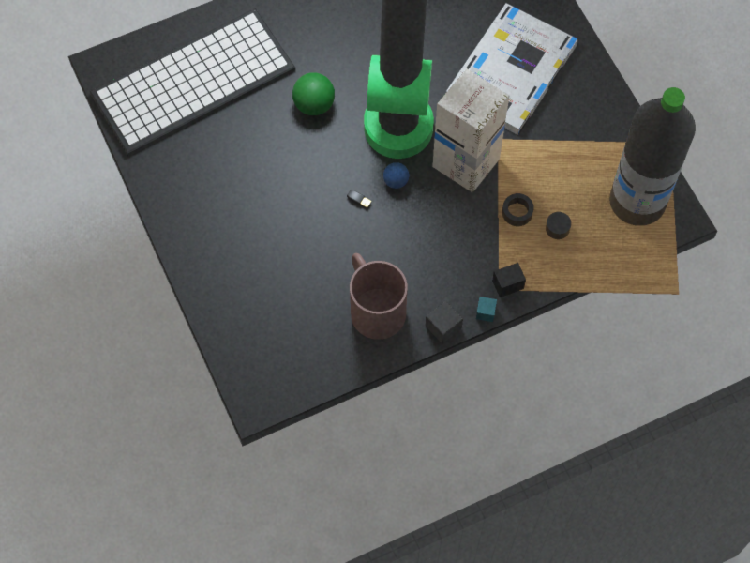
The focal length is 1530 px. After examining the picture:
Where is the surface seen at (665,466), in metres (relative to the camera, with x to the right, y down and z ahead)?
(0.343, 0.219, 1.806)

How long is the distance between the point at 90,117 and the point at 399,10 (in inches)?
51.78

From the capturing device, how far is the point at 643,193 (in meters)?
2.238

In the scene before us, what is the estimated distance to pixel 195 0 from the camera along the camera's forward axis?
3388 millimetres

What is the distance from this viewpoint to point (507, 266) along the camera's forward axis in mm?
2267

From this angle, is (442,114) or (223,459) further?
(223,459)

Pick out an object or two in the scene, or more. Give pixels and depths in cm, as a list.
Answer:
- keyboard [191, 82]: 241.8 cm
- block [486, 309]: 225.2 cm

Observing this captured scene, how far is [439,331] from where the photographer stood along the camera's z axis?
2.229 m

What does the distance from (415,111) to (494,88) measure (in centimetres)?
12.8

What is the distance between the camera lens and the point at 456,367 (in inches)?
119.77

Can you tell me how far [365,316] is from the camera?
2.192 metres

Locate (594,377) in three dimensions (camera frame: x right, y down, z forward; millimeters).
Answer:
(436, 191, 3033)

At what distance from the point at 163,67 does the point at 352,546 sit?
1.008 metres

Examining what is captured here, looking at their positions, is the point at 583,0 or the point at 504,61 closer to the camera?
the point at 504,61

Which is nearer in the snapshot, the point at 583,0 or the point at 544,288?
the point at 544,288

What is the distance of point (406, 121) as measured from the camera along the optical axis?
2.320 metres

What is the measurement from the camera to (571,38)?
8.022 ft

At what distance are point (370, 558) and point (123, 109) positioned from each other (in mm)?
1052
